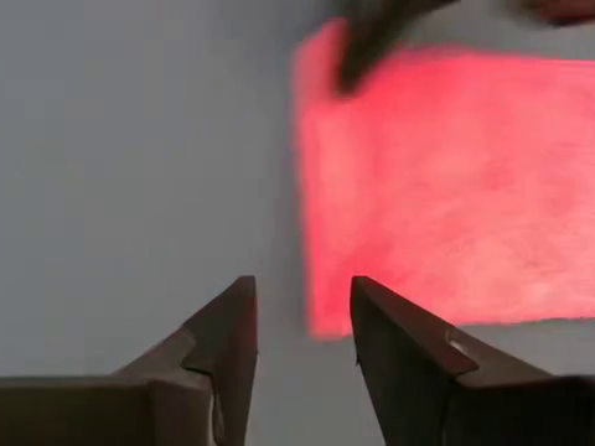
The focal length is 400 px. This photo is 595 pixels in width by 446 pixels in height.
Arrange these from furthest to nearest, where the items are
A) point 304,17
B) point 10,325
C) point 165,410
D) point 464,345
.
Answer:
point 304,17, point 10,325, point 464,345, point 165,410

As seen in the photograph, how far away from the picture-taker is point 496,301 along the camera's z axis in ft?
0.687

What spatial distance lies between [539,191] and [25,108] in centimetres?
26.6

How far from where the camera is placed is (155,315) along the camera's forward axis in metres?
0.165

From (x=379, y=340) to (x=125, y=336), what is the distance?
4.64 inches

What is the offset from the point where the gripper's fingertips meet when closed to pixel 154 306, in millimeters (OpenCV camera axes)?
(-62, 15, 56)

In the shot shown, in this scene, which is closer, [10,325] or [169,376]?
[169,376]

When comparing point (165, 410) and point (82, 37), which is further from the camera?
point (82, 37)

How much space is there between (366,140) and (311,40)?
0.063 m

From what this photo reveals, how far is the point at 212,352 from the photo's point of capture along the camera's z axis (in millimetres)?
64

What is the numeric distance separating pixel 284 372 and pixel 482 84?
19.5 centimetres

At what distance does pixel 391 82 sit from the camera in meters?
0.224

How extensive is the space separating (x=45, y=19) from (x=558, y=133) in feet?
0.929

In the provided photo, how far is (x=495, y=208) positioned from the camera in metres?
0.223

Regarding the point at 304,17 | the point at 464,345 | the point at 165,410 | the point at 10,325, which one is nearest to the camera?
the point at 165,410

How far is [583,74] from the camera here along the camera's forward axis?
26.2 cm

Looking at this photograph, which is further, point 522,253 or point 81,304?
point 522,253

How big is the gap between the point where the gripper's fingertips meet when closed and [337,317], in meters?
0.082

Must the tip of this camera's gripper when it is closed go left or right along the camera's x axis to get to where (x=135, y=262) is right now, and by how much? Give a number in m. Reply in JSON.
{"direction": "left", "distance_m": 0.071}

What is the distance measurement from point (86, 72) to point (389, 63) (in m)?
0.157

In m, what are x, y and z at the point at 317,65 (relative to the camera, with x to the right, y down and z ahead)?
(0.010, -0.084, 0.215)

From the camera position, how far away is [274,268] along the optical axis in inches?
7.24

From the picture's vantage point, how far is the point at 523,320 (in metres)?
0.211

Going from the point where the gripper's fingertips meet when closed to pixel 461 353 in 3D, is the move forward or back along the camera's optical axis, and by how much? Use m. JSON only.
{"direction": "back", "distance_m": 0.043}

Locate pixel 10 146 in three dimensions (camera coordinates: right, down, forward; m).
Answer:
(-0.125, -0.033, 0.164)

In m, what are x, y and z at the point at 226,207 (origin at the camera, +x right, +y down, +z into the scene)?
(-0.033, -0.007, 0.184)

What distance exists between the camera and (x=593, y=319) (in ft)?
0.735
